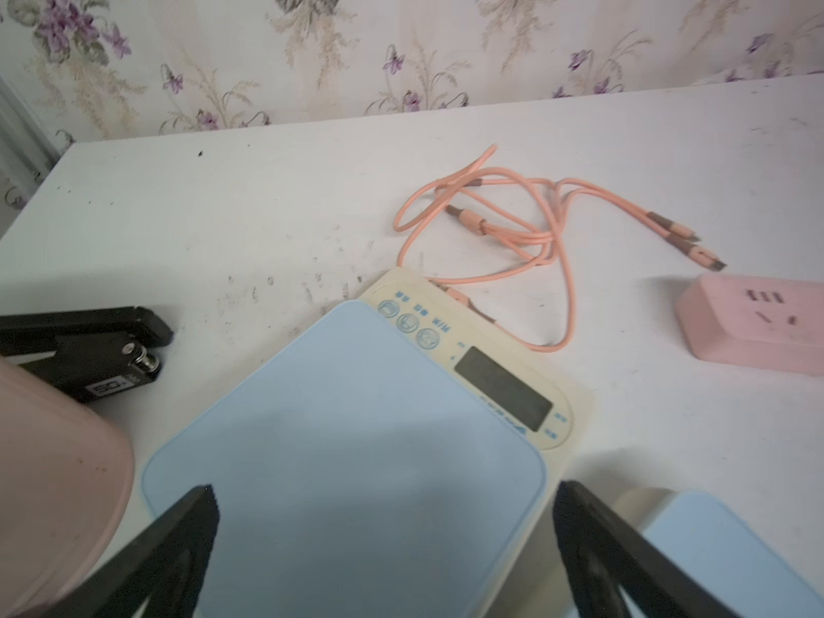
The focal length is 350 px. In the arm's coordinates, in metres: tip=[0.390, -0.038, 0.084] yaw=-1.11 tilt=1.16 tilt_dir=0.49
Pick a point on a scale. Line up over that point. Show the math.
Scale: at (344, 456)
Spot straight below the gripper: (395, 528)
Gap right in the picture ≈ -0.022 m
Gap up in the picture ≈ 0.024 m
Picture right, in the arm's axes = (cos(yaw), sin(yaw)) = (cos(-1.11), sin(-1.11)) = (0.445, -0.896)
Picture up, in the arm's axes = (-sin(yaw), cos(yaw)) = (0.896, 0.445)
Move = gap right × picture right + gap up × picture up = -0.022 × (0.445, -0.896) + 0.024 × (0.896, 0.445) = (0.012, 0.030) m
New position = tip + move = (0.390, -0.038) + (0.012, 0.030) = (0.402, -0.008) m
Length of the move = √(0.012² + 0.030²) = 0.032 m
Lined up before moving (within 0.02 m)? 0.032 ≥ 0.02, so no
